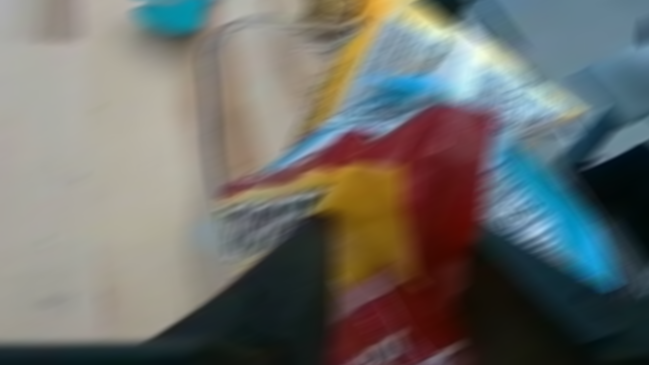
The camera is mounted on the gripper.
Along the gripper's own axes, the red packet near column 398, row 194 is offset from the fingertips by 2 mm left, 15 mm up and 12 mm back.
